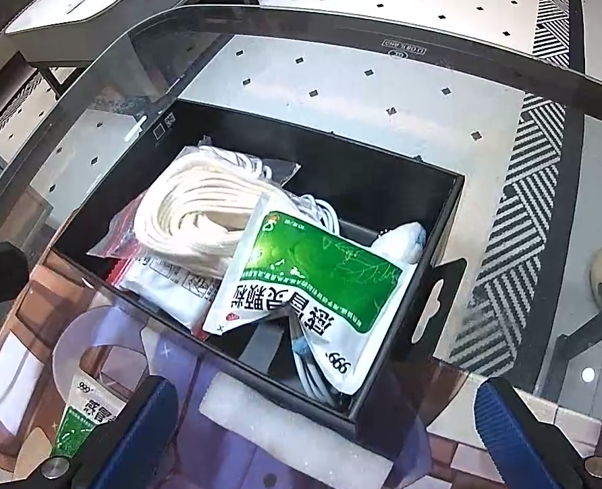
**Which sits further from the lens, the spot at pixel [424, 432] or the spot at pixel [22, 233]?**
Comparing the spot at pixel [424, 432] and the spot at pixel [22, 233], the more distant object is the spot at pixel [22, 233].

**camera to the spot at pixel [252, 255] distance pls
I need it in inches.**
In this image, the depth of the spot at pixel [252, 255] is roughly 7.0 inches.

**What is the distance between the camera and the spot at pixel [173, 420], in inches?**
The camera is separated from the spot at pixel [173, 420] by 3.9 inches.

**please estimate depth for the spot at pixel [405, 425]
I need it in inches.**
The scene depth at the spot at pixel [405, 425] is 7.6 inches.

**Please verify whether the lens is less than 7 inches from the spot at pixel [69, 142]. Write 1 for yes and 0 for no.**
0

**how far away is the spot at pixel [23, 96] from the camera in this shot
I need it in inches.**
The spot at pixel [23, 96] lies at roughly 52.8 inches from the camera.

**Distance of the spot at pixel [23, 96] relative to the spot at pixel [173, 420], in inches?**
Going straight from the spot at pixel [173, 420] to the spot at pixel [23, 96] covers 70.5 inches.

